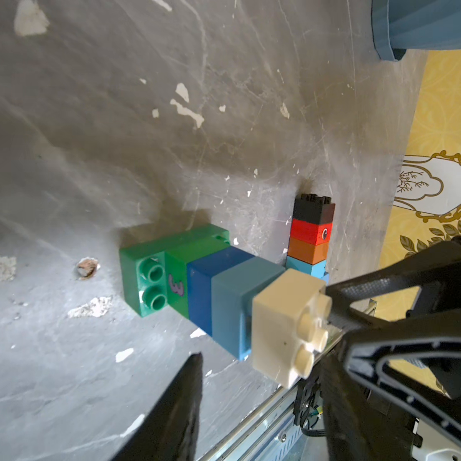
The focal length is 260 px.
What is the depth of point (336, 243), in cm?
38.4
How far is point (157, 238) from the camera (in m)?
0.154
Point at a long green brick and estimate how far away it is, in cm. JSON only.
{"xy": [145, 277], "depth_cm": 13.0}
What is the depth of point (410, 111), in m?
0.551
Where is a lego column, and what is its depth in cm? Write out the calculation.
Pixel: (314, 208)
Opposite edges: (290, 234), (329, 239)
Size in pixels = √((329 - 290)² + (239 - 234)²) = 39 px
True size ≈ 4.1 cm
Distance from the camera = focal length · true size / size in pixels = 260 · 4.1 / 39 = 27.3 cm
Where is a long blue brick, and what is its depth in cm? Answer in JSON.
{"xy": [209, 266], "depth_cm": 12.6}
